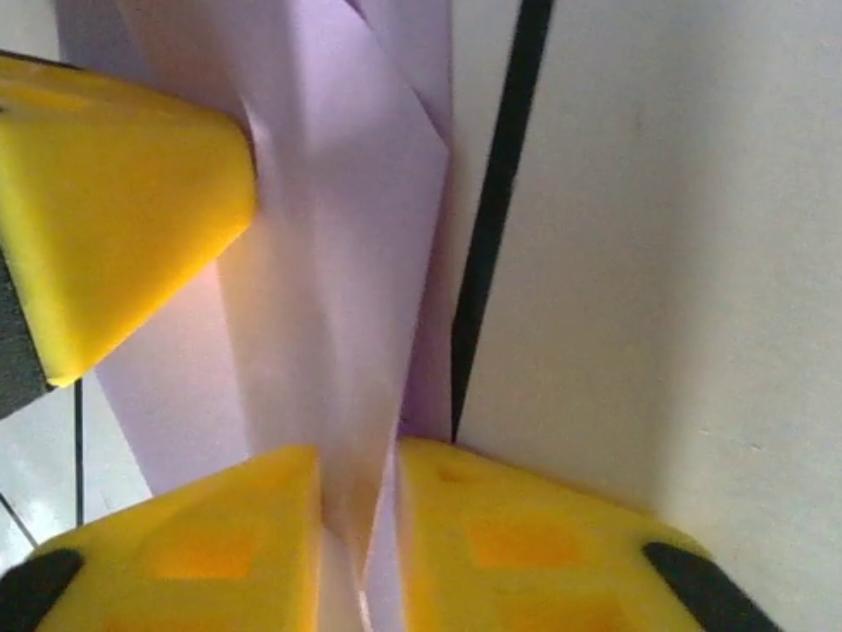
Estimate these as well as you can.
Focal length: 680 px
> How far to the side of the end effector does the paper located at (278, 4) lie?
left: 1.1 centimeters
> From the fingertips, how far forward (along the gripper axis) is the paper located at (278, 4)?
3.1 centimeters
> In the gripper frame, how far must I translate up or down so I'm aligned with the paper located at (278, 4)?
up: 5.8 centimeters
